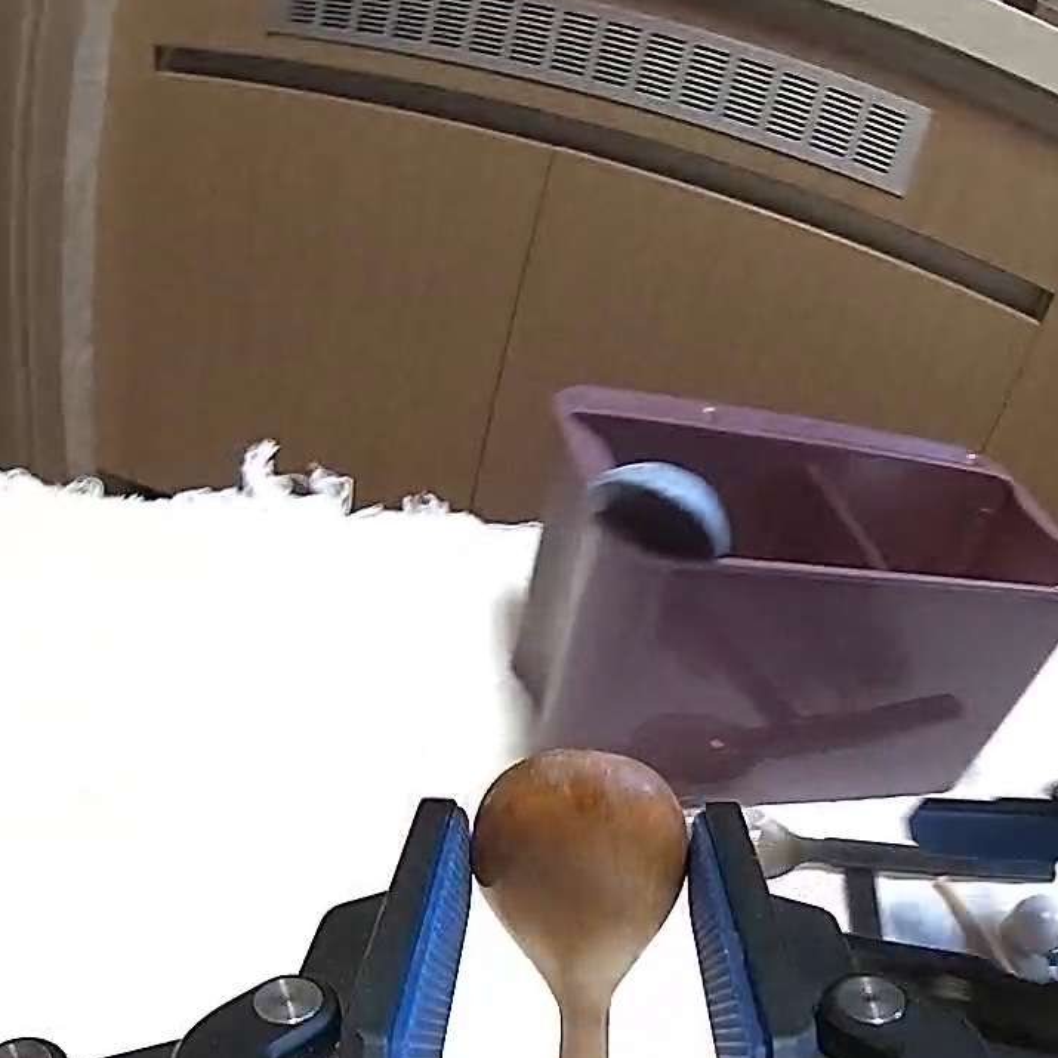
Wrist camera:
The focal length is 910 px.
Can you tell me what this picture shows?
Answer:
A gripper with blue-lined jaws holds a wooden spoon over a white surface, near an open purple container with a utensil in it and in front of wood-toned panels.
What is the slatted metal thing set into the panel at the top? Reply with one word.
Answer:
Vent
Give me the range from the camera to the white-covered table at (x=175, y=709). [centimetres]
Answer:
27.9 centimeters.
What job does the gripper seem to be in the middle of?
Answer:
It seems to be putting utensils into a container.
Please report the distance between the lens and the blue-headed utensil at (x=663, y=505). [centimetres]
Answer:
22.3 centimeters.
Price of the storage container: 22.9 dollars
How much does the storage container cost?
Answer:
22.9 dollars
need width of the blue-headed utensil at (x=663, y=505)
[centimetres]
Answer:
3.7 centimeters.
